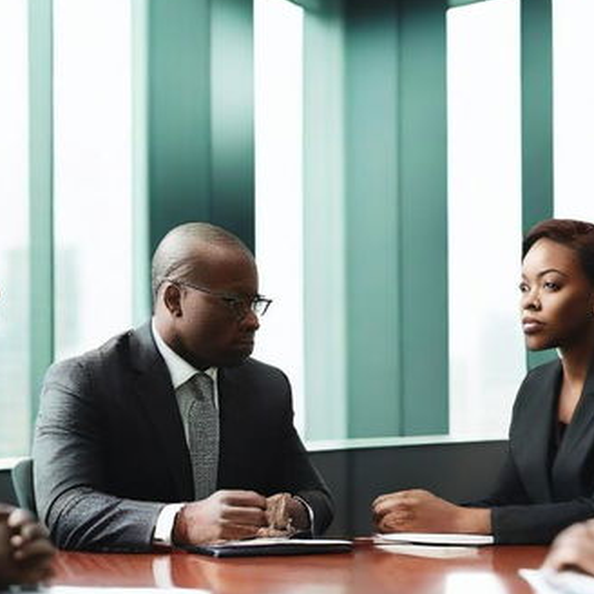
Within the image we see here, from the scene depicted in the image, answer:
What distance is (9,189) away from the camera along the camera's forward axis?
16.3 ft

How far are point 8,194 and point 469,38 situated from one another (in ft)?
10.6

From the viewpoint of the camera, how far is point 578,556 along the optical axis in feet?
6.42

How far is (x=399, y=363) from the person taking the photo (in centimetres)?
708

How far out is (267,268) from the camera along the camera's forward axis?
21.4ft

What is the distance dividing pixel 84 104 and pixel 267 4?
5.26ft

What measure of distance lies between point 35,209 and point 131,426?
88.9 inches

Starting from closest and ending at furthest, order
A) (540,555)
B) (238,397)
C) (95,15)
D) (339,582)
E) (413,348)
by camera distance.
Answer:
(339,582), (540,555), (238,397), (95,15), (413,348)

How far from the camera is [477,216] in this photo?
23.1ft

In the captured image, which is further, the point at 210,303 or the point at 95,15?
the point at 95,15

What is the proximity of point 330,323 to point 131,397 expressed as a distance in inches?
162

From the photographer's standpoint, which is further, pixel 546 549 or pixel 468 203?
pixel 468 203

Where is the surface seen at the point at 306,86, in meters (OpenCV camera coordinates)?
(0.06, -1.18, 7.09)

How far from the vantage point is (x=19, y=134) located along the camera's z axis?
502 centimetres

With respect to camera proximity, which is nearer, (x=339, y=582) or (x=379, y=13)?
(x=339, y=582)

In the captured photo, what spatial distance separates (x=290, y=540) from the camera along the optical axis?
2735 mm

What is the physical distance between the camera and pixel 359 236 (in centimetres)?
718

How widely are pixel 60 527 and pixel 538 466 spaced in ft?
4.24

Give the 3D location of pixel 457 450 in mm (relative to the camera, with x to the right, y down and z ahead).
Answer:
(792, 756, 6192)

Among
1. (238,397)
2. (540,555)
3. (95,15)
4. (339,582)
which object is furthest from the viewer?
(95,15)

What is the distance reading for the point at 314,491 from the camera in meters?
3.22

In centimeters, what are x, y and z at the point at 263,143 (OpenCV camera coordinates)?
(-17, -80, 664)

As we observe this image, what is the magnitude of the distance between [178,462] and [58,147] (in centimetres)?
260
